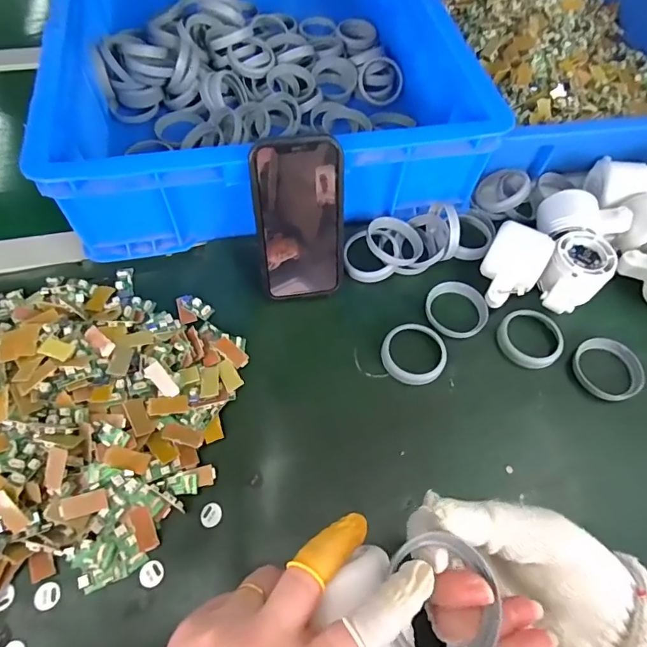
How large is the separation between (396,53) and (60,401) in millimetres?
577

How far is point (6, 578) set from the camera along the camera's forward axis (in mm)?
329

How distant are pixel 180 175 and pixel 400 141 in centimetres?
19.4

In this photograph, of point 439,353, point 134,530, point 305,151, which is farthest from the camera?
point 439,353

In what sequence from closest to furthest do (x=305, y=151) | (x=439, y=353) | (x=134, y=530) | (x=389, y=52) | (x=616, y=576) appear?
(x=616, y=576)
(x=134, y=530)
(x=305, y=151)
(x=439, y=353)
(x=389, y=52)

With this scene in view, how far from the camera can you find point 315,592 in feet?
0.70

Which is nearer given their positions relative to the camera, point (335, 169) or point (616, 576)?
point (616, 576)

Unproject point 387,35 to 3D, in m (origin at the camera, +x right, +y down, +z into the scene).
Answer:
(0.088, -0.398, 0.645)

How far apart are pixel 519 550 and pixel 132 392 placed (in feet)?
1.00

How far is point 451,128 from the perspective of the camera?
0.42 meters

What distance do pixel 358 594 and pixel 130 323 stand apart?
30.8 cm

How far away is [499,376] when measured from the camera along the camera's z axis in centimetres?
42.8

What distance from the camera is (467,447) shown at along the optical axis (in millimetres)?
397

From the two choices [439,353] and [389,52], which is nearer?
[439,353]

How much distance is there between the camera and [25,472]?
0.34 metres

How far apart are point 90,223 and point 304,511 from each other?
0.32 m

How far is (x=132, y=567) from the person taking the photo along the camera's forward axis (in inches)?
13.24

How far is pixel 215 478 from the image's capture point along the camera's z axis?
36.7 cm

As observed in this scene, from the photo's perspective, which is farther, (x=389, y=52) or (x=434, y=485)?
(x=389, y=52)

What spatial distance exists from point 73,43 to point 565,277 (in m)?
0.56

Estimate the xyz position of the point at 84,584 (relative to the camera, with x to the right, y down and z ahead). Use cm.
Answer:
(-16.9, 18.5, 33.1)

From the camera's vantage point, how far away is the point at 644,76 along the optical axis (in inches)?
25.31

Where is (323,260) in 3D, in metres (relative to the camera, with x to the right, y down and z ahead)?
(0.000, -0.060, 0.439)
